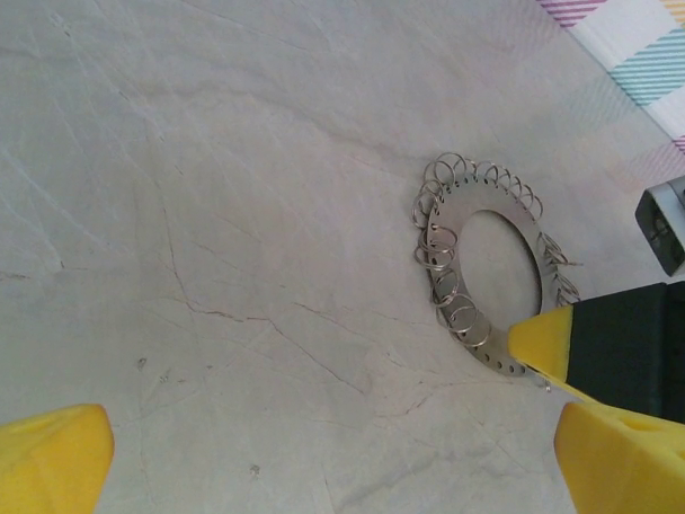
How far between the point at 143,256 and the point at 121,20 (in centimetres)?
11.3

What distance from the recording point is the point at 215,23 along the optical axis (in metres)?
0.229

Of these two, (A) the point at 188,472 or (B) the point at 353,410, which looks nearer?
(A) the point at 188,472

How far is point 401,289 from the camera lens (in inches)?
9.71

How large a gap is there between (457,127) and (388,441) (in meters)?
0.228

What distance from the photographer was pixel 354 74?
0.280 m

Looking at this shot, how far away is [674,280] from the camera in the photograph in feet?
1.589

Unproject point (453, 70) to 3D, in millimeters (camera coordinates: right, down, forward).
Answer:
(88, -148, 353)

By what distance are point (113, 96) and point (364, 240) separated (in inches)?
5.41

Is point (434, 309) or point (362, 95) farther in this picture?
point (362, 95)

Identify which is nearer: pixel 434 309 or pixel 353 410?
pixel 353 410

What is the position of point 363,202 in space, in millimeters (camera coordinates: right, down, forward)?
(12, -31, 251)

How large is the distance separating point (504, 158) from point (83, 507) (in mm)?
349

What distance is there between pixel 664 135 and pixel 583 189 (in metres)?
0.317

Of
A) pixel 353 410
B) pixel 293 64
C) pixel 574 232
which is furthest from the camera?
pixel 574 232

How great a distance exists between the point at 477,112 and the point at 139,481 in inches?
13.08

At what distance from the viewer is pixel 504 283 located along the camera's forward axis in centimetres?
30.3

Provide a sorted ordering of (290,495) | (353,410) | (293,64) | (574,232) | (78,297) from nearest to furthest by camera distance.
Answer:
(78,297) → (290,495) → (353,410) → (293,64) → (574,232)

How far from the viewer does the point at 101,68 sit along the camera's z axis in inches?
7.32

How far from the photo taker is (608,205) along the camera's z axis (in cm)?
44.5

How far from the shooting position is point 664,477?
6.7cm

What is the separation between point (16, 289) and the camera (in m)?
0.144

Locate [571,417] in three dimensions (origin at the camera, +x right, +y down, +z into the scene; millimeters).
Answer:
(47, 33, 90)
